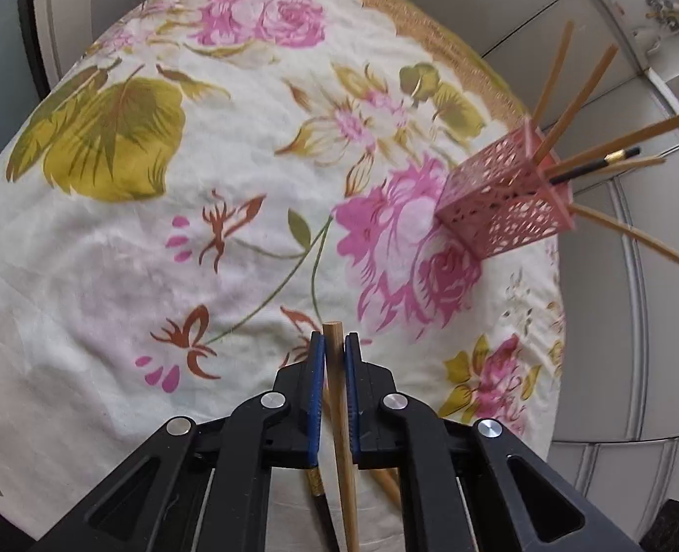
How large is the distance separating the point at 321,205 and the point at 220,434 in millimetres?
152

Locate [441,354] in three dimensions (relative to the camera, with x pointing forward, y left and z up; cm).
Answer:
(21.2, -7.6, -5.9)

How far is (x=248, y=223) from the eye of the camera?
0.165 meters

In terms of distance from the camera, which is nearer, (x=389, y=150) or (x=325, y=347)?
(x=325, y=347)

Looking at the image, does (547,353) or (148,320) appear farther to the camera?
(547,353)

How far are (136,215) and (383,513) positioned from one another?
23.9cm

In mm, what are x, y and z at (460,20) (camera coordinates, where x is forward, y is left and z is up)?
(655, -393, 815)

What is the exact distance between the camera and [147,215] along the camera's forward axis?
0.136 meters

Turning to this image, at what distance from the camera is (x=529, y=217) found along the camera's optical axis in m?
0.194

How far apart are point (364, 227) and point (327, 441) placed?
138 mm

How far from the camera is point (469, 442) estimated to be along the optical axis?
0.066 m

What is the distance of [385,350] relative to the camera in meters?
0.190

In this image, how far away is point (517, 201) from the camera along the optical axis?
190 mm

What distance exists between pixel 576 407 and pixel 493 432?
29.71 inches

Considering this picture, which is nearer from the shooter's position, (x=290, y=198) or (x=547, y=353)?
(x=290, y=198)

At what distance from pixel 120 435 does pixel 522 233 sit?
0.296m

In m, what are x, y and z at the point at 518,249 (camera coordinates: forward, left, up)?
(0.304, -0.204, 0.029)

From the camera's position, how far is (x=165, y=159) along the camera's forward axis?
0.477ft

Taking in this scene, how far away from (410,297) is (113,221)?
0.193 metres

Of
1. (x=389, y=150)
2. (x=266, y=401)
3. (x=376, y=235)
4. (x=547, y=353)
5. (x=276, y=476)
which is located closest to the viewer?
(x=266, y=401)

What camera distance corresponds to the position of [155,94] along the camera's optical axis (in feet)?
0.478

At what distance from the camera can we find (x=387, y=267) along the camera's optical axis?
0.676 ft

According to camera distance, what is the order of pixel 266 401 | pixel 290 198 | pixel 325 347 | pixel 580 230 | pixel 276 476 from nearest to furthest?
1. pixel 266 401
2. pixel 325 347
3. pixel 276 476
4. pixel 290 198
5. pixel 580 230
